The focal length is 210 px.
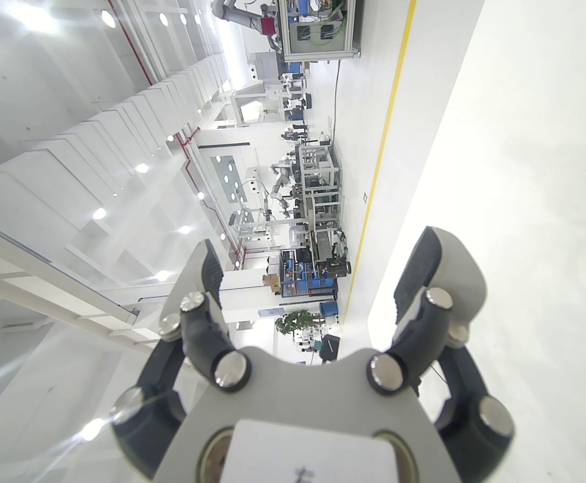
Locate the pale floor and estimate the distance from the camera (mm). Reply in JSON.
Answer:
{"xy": [504, 114], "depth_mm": 225}

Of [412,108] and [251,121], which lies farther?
[251,121]

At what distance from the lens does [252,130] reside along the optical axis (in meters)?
5.71

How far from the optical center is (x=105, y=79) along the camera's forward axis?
3.41 meters

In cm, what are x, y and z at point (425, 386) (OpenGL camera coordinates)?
(23.7, -33.2, -42.0)

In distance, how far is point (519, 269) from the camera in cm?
22.0

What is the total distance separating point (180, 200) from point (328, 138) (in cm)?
420.2

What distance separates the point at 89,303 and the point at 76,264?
815mm

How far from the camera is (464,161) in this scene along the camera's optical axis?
28.5 cm

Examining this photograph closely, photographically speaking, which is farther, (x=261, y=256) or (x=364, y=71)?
(x=261, y=256)

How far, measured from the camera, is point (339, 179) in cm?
432.4

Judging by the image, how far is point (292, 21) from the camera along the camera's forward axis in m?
2.34

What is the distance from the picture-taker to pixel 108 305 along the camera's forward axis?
4.06m

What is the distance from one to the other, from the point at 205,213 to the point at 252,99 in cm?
363.8

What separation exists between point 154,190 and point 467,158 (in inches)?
209.93

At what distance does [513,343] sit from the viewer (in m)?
0.23

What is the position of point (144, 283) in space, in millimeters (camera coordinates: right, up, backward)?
(-3896, -1362, -4777)

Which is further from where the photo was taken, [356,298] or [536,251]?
[356,298]
